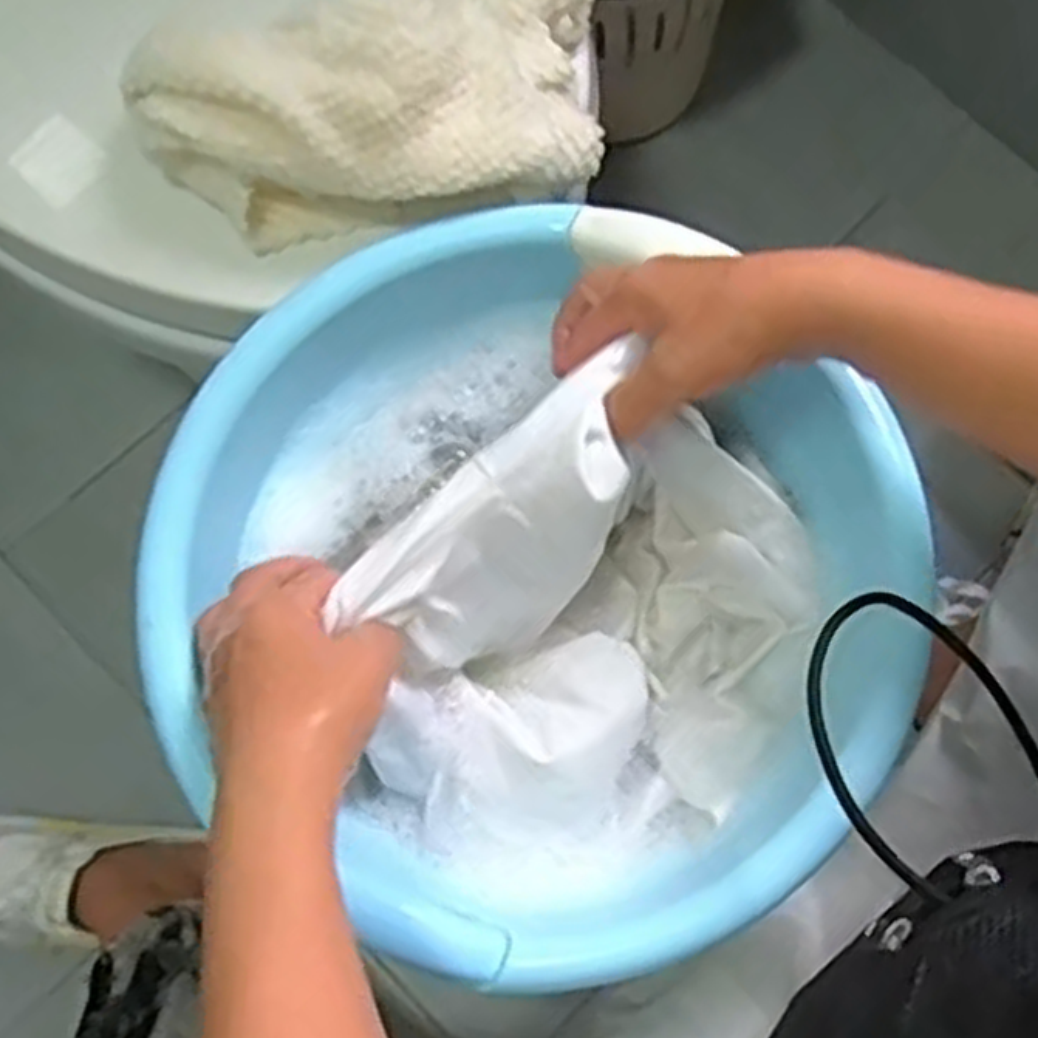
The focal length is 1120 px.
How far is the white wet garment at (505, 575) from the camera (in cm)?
50.6
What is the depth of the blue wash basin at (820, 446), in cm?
51.4
